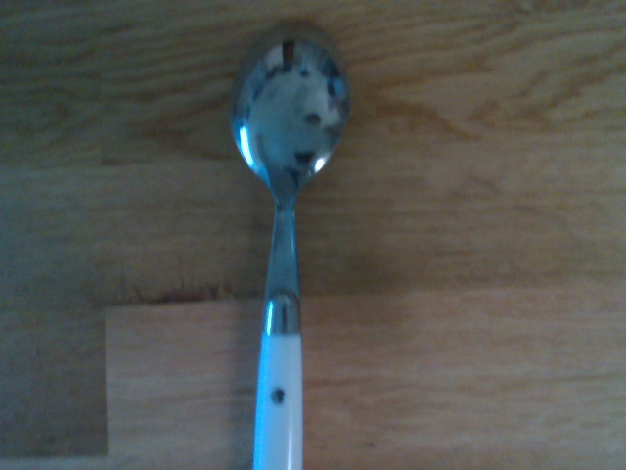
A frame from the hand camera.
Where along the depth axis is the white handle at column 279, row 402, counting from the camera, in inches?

Roughly 7.2 inches.

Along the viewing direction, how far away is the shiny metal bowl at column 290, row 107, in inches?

Roughly 7.7 inches.

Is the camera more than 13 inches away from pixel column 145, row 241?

no

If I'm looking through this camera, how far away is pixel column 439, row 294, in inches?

The camera is 8.2 inches from pixel column 439, row 294.

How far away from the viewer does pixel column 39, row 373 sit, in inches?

Somewhere near 8.5 inches.

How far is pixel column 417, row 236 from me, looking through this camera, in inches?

The camera is 8.2 inches from pixel column 417, row 236.

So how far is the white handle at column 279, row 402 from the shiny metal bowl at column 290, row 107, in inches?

I get 3.7 inches.

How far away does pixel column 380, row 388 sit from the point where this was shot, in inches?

It's 8.2 inches away.

